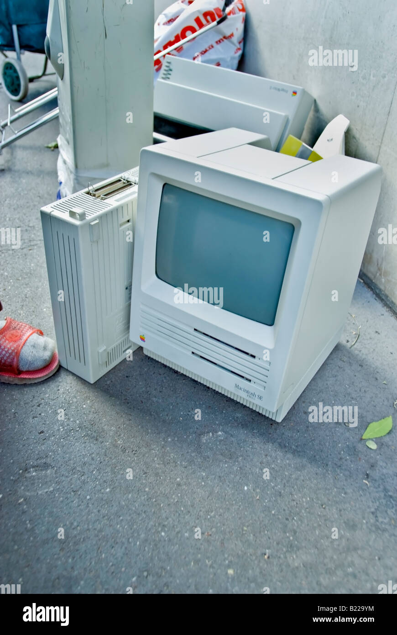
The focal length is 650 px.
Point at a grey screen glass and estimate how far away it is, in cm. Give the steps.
Position in the image: (222, 252)
Endpoints: (159, 213), (280, 290)
Span in pixels = sqrt((280 - 159)^2 + (290 - 213)^2) = 143 px
Actual span ≈ 18.8 cm
Distance = focal length * actual span / span in pixels = 650 * 18.8 / 143 = 85.5 cm
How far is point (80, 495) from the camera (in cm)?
83.6
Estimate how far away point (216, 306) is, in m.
0.897
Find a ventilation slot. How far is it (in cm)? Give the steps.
Position in the image: (70, 297)
Endpoints: (64, 234), (76, 361)
Span in pixels = sqrt((76 - 64)^2 + (361 - 234)^2) = 128 px
Actual span ≈ 18.0 cm
Distance = focal length * actual span / span in pixels = 650 * 18.0 / 128 = 91.4 cm
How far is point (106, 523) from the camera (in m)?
0.810
